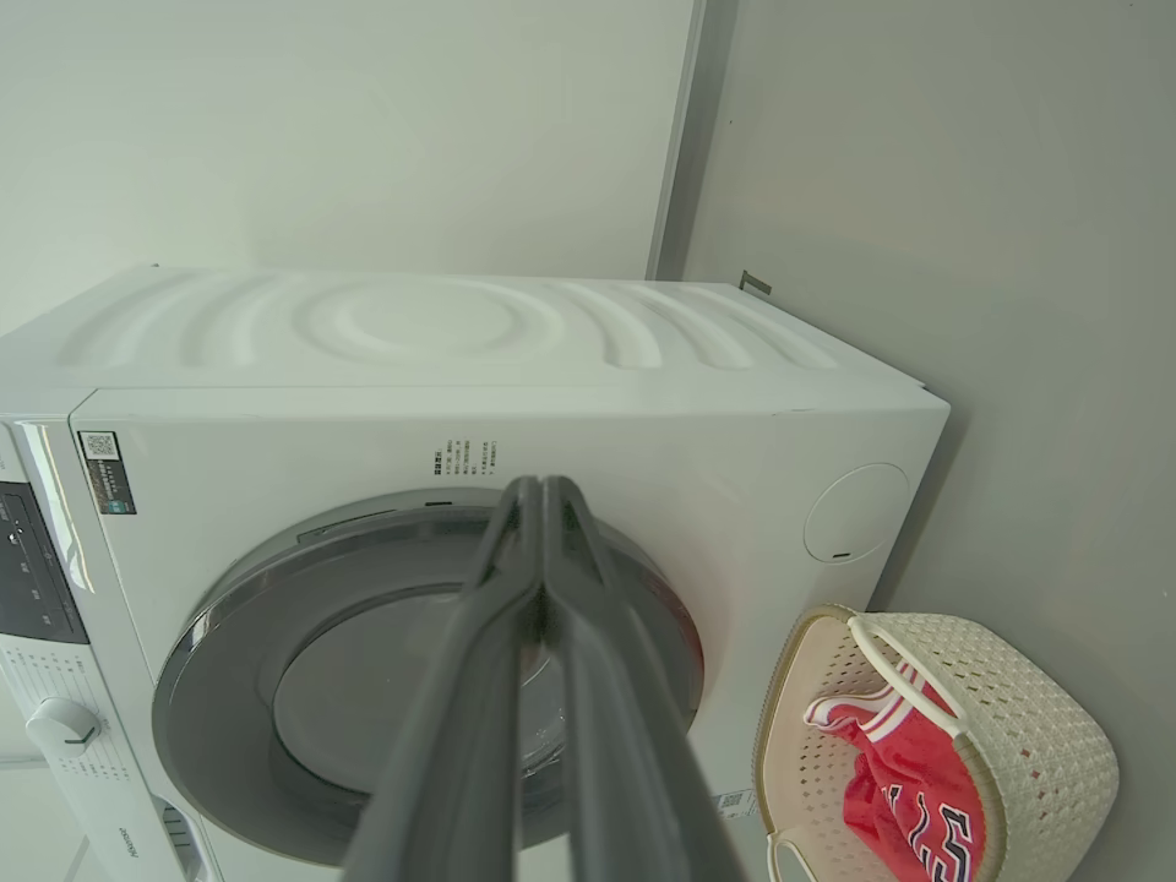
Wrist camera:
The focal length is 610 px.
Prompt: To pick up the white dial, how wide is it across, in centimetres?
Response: ~5.2 cm

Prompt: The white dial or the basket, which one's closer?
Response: the basket

